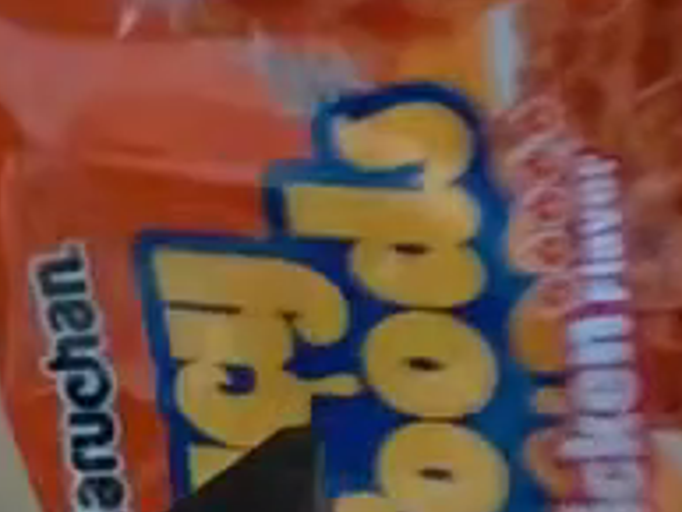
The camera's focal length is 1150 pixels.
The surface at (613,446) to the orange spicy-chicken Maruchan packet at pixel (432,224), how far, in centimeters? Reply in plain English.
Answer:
My estimate is 3.4 cm.
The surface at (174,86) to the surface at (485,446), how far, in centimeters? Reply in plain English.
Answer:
My estimate is 5.4 cm.
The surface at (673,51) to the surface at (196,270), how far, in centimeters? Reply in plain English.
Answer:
My estimate is 5.8 cm.
